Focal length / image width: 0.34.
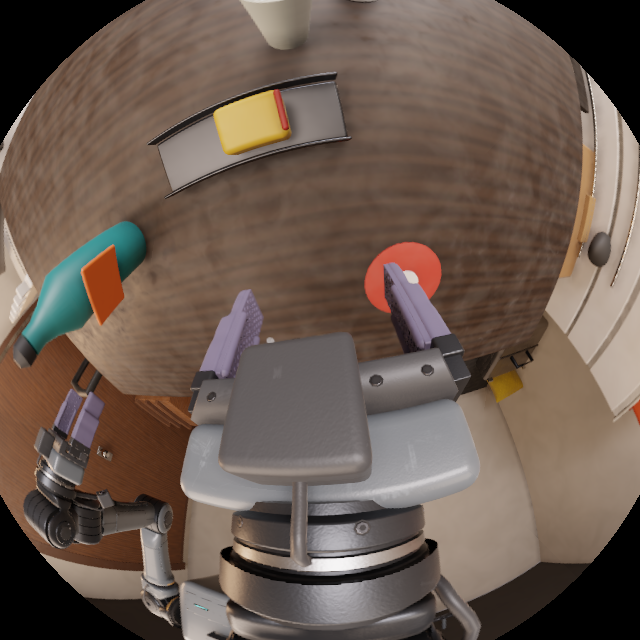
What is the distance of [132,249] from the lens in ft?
0.585

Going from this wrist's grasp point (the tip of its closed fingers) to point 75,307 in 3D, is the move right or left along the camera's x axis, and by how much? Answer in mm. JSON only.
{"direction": "left", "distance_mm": 214}

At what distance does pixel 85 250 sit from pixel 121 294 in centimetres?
6.8

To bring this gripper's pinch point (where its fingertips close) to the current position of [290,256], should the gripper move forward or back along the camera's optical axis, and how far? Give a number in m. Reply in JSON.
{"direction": "forward", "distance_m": 0.080}

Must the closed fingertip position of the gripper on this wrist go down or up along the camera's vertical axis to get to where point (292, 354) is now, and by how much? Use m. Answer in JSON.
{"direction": "down", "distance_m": 0.029}

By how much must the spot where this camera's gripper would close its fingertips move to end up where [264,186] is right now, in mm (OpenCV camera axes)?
(-54, -110, 26)

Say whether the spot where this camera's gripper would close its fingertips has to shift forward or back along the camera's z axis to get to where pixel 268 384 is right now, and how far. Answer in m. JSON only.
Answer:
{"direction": "back", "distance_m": 0.109}

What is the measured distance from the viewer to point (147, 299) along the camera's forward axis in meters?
0.262

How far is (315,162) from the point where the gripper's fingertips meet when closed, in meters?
0.129

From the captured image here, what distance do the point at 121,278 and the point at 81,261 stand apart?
6.1 centimetres

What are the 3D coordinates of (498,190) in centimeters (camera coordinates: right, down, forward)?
(21.7, -15.7, 17.1)

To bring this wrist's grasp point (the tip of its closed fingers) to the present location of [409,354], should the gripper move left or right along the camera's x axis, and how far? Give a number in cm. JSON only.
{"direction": "right", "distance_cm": 3.2}

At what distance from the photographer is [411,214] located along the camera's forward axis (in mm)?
204

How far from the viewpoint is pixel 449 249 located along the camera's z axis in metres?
0.230

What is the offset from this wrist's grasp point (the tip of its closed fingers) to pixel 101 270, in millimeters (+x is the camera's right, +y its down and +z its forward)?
(-205, -26, -28)

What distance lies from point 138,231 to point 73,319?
0.134 metres

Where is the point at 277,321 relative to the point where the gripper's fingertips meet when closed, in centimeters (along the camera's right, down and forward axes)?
(-5.8, 2.2, 14.2)

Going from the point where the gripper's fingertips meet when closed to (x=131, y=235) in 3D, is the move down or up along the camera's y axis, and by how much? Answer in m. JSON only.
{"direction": "up", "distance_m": 0.078}

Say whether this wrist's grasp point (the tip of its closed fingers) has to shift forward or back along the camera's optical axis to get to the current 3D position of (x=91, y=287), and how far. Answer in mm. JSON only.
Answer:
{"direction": "back", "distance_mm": 37}

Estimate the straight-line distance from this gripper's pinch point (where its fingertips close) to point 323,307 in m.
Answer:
0.129
